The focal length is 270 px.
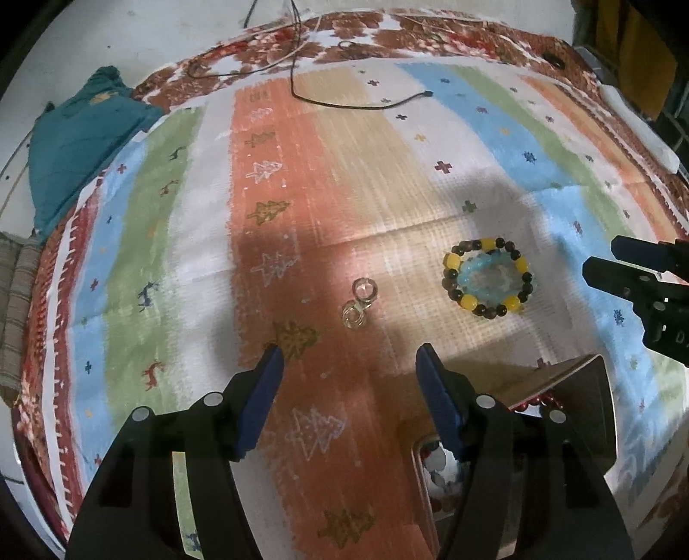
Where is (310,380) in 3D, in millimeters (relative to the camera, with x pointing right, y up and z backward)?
(-27, -68, -176)

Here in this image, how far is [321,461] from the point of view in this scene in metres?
0.15

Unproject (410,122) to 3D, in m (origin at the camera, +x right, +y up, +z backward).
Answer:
(0.080, 0.212, -0.294)

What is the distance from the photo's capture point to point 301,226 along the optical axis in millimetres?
232

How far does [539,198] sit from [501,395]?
21.9cm

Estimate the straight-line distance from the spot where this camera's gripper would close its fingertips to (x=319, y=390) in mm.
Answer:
62

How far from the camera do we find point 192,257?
22.3cm

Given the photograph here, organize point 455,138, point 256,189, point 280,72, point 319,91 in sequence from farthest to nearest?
point 280,72 > point 319,91 > point 455,138 > point 256,189

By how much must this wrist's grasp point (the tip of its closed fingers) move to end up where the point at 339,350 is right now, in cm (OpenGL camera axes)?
(-0.7, -1.2, -5.6)

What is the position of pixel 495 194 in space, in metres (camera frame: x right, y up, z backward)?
(0.155, 0.095, -0.237)

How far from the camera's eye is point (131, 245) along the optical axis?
0.24 m

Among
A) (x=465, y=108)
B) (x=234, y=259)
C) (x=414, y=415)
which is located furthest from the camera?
(x=465, y=108)

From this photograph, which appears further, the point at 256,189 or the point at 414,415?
the point at 256,189

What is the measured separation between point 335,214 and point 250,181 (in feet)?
0.36

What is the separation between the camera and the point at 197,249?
22.6 cm

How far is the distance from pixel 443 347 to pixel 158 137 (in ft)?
1.77

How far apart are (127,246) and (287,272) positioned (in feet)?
0.75

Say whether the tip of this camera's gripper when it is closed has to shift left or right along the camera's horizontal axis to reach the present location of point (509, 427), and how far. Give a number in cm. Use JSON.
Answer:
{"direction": "right", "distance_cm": 4.7}

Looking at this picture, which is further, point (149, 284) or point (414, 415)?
point (149, 284)

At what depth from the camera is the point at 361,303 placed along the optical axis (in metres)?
0.20

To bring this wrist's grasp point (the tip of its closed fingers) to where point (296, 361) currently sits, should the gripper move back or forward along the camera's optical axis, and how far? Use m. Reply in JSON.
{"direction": "forward", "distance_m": 0.052}

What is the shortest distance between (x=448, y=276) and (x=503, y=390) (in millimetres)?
104

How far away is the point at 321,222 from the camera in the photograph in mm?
234

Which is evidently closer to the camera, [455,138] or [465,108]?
[455,138]

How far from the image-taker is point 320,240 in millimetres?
226

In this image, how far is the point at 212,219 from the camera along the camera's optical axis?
24.1 cm

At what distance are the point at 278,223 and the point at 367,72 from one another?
367 millimetres
